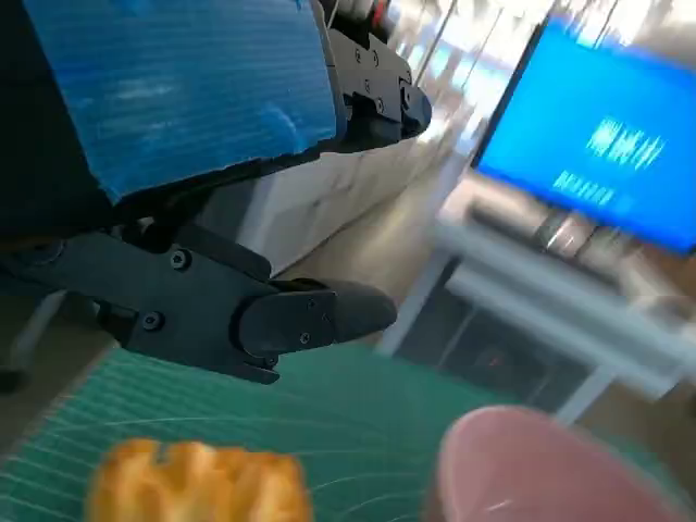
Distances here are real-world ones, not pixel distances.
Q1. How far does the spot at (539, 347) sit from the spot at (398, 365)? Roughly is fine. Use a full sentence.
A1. The distance of the spot at (398, 365) from the spot at (539, 347) is about 35 inches.

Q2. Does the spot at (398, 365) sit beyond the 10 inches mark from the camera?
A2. yes

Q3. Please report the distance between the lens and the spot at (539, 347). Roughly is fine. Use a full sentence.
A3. The spot at (539, 347) is at a depth of 47 inches.

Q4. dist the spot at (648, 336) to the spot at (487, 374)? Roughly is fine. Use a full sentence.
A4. The straight-line distance between the spot at (648, 336) and the spot at (487, 374) is 18 inches.

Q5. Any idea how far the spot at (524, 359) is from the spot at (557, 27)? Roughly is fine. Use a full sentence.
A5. As the crow flies, the spot at (524, 359) to the spot at (557, 27) is 33 inches.

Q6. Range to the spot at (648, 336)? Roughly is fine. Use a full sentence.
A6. Seen from the camera, the spot at (648, 336) lies at a depth of 35 inches.

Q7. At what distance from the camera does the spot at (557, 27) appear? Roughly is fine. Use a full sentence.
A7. The distance between the lens and the spot at (557, 27) is 29 inches.

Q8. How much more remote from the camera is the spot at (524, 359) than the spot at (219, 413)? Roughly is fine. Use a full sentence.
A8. The additional distance from the camera to the spot at (524, 359), beyond the spot at (219, 413), is 35 inches.

